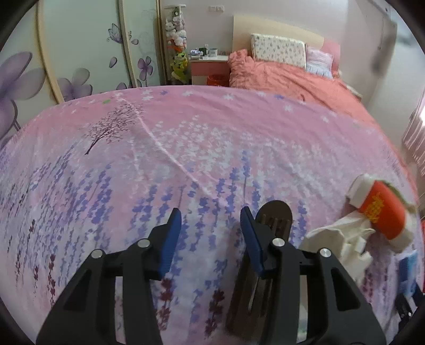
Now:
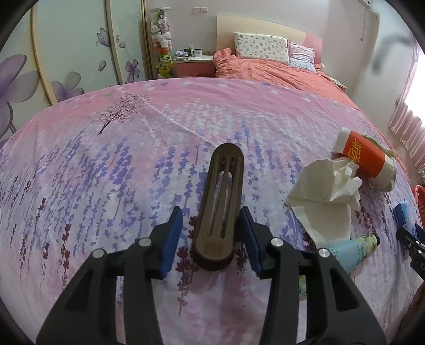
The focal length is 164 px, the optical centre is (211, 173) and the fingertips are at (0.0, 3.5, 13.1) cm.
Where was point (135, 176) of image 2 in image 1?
[111, 218]
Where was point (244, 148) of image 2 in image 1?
[239, 194]
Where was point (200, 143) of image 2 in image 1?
[186, 185]
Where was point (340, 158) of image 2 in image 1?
[355, 214]
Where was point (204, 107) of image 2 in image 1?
[200, 128]
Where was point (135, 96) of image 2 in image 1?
[129, 108]
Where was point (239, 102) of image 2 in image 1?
[244, 122]
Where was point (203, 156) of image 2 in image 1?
[187, 202]
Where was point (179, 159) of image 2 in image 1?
[159, 204]
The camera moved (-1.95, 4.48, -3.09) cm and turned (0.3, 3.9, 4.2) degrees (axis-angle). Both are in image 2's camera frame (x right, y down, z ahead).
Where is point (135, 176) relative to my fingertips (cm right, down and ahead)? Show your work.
Match in image 1: (111, 218)
Lens distortion: too large to triangulate
Estimated depth ≈ 14.7 cm
Right of the camera ≈ -7.4 cm
Down from the camera ≈ 0.3 cm
From the fingertips = (right, down, depth) - fingertips = (-7.4, 0.3, 14.7) - (0.0, 3.5, 13.1) = (-7.4, -3.2, 1.6) cm
Would the fingertips close on that exact spot? no
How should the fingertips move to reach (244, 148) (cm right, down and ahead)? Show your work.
Match in image 1: (239, 194)
Lens distortion: small
Corrected for the turn = (239, 194) rotated by (-0.3, -3.9, -4.2) degrees = (229, 193)
Disparity in y = 193 - 148 = 45 px
Pixels from centre = 193 - 173 = 20 px
Depth = (focal length · move down - pixels from centre · move ahead) / disparity = (164 · 4.48 - 20 · (-3.09)) / 45 = (734.72 - (-61.8)) / 45 = 796.52 / 45 = 17.7 cm
Right of the camera = (x - centre x) · depth / focal length = (244 - 211) · 17.7 / 164 = 3.6 cm
Down from the camera = (y - centre y) · depth / focal length = (148 - 173) · 17.7 / 164 = -2.7 cm
From the fingertips = (right, down, depth) - fingertips = (3.6, -2.7, 17.7) - (0.0, 3.5, 13.1) = (3.6, -6.2, 4.6) cm
Would the fingertips close on that exact spot? no
